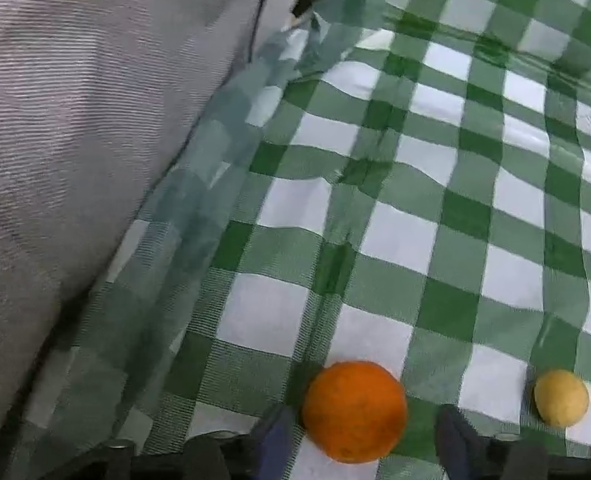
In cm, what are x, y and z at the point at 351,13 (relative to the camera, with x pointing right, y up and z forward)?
(3.1, 14.7, 28.4)

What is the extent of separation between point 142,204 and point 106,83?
0.189 feet

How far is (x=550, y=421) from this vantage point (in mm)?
176

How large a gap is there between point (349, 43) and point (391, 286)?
17.1cm

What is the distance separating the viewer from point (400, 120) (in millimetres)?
275

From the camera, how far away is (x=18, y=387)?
5.21 inches

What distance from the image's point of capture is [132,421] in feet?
0.53

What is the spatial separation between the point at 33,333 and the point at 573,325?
0.24m

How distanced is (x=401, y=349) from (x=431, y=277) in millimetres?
40

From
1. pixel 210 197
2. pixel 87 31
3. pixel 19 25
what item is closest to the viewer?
pixel 19 25

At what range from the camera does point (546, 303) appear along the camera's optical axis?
0.700ft

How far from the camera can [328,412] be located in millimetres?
155

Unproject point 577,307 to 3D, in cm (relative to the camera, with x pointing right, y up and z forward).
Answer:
(14.4, -3.2, 21.4)

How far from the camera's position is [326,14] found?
0.29 meters

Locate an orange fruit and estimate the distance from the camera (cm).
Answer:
(356, 411), 15.4 cm

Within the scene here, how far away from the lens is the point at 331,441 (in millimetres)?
154

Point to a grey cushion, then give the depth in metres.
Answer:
[26,127], 0.118 metres

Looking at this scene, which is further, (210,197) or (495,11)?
(495,11)

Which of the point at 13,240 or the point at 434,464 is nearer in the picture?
the point at 13,240
